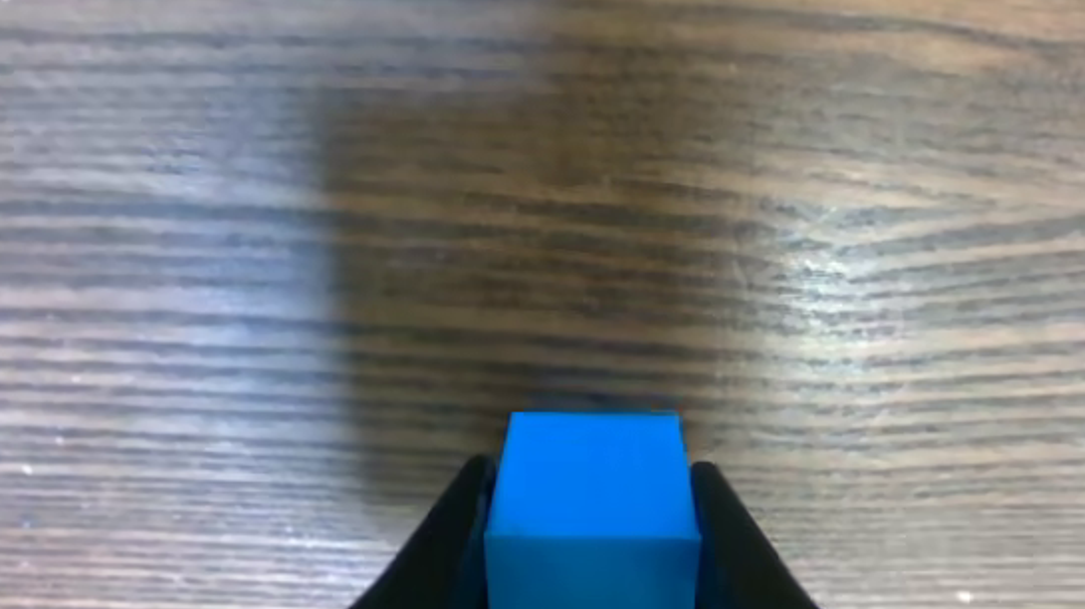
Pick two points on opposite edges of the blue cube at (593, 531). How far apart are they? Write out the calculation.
Actual size ~ 2.5 cm
Edge pixels: (486, 531), (697, 531)
Apparent size = 697 - 486 = 211 px
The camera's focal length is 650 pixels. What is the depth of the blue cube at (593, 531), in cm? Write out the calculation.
Distance = focal length * actual size / apparent size = 650 * 2.5 / 211 = 7.7 cm
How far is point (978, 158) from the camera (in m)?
0.085
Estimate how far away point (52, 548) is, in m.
0.112
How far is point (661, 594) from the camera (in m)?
0.078
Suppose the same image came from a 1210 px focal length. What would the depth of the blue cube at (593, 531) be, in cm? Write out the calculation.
Distance = focal length * actual size / apparent size = 1210 * 2.5 / 211 = 14.3 cm
